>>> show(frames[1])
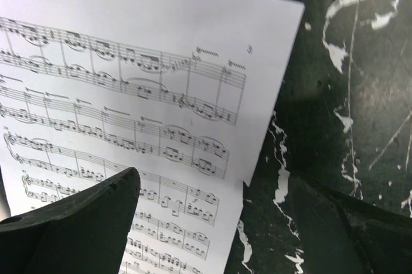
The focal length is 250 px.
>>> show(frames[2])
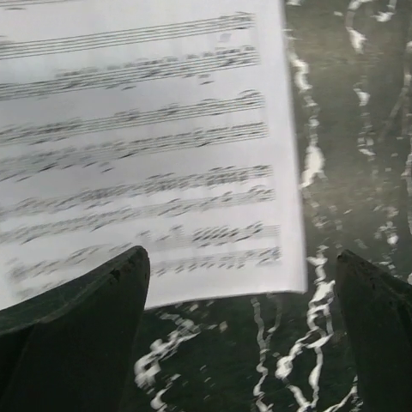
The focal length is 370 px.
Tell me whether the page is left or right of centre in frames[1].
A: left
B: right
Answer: A: left
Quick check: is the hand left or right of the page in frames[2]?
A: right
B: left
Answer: A: right
